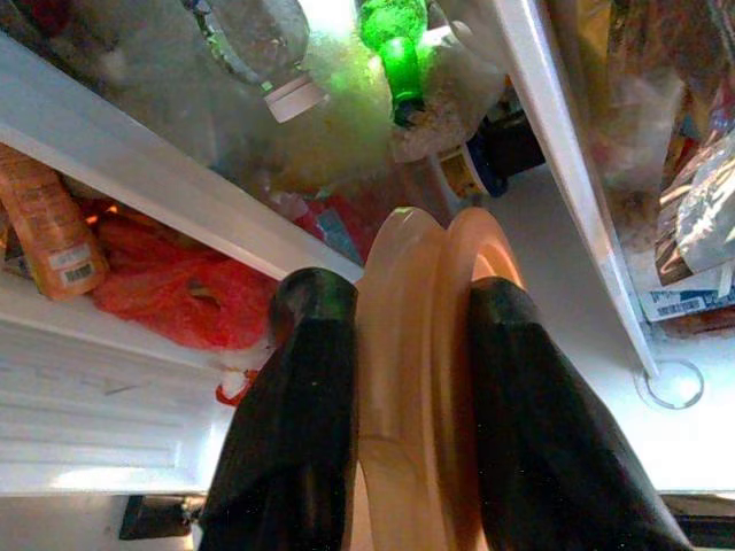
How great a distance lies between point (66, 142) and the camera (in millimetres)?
168

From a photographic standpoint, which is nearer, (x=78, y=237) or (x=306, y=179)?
(x=78, y=237)

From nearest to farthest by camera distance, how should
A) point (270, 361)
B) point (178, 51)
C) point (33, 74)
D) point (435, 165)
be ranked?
point (270, 361), point (33, 74), point (178, 51), point (435, 165)

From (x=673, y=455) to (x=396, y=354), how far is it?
1.570ft

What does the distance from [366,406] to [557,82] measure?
9.8cm

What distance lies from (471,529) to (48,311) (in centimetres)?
38.1

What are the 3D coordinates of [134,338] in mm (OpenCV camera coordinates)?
(-203, 54, 402)

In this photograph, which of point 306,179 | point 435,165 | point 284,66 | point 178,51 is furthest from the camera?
point 435,165

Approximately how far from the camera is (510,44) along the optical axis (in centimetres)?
11.0

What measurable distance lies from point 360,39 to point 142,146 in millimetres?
297

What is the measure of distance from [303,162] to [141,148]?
216mm

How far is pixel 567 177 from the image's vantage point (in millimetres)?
159

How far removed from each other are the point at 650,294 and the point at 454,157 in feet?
0.92

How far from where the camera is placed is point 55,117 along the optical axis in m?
0.17

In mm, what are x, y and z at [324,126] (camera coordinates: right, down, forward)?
(-41, -131, 411)

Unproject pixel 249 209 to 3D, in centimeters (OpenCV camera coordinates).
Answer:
(-6.4, -3.5, 24.7)

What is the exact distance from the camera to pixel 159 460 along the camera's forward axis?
668 millimetres

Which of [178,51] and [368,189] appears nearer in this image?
[178,51]

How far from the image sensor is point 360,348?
0.08m

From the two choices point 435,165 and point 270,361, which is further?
point 435,165

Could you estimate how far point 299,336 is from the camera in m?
0.07

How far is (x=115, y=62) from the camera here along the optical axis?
0.29 metres

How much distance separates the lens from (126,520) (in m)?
0.69
